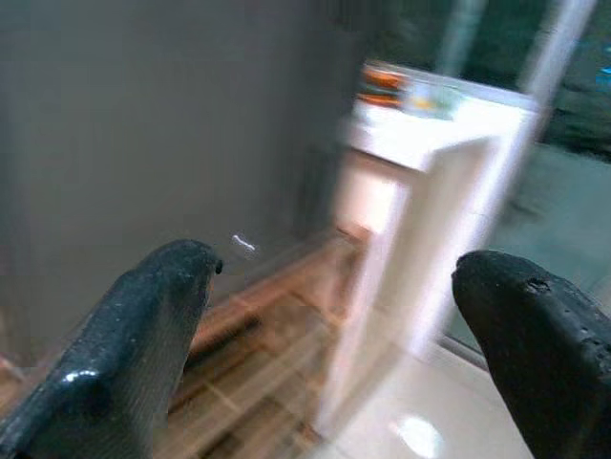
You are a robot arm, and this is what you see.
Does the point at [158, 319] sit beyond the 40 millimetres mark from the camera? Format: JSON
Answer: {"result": true}
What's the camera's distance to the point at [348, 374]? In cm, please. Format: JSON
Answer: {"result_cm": 92.7}
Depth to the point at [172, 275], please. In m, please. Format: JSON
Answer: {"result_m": 0.075}
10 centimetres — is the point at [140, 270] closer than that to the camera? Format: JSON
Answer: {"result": true}
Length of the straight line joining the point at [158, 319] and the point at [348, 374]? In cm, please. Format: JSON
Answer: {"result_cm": 93.5}
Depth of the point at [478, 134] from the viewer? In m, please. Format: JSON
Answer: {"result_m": 0.988}
